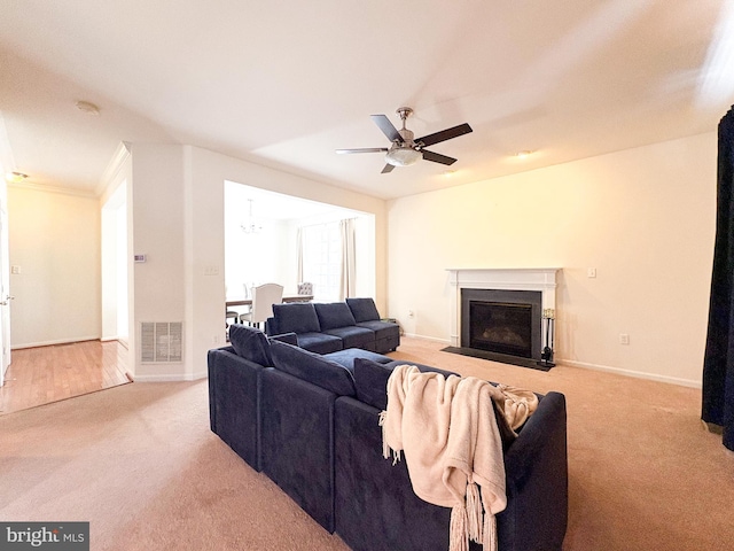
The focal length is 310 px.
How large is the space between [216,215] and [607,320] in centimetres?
534

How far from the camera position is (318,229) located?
8.43 metres

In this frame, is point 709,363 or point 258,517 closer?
point 258,517

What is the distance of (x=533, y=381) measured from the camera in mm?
3668

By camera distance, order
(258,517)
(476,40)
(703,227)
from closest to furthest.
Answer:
(258,517) → (476,40) → (703,227)

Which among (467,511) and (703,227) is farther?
(703,227)

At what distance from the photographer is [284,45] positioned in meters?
2.08

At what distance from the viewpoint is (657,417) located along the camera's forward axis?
2.79m

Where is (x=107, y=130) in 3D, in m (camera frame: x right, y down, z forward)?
(-2.82, -1.57, 3.34)

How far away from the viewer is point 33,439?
2418mm

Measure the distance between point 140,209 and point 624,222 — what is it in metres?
6.01

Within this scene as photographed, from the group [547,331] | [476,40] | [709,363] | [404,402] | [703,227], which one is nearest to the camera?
[404,402]

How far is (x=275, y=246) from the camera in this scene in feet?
29.4

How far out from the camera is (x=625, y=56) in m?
2.18

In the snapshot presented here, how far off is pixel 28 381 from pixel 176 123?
11.6 feet

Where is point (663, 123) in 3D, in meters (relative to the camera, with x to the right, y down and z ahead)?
(3.06, -1.57, 3.19)

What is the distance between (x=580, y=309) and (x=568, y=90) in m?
2.95

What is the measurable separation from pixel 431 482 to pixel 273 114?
320 cm

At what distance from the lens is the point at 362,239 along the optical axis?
721 cm

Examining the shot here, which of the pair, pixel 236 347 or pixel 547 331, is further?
pixel 547 331

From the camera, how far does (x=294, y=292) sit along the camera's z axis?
9.11 metres

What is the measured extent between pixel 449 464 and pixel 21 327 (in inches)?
289

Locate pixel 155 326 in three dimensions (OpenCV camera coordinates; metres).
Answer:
(-2.58, 0.62, 3.77)
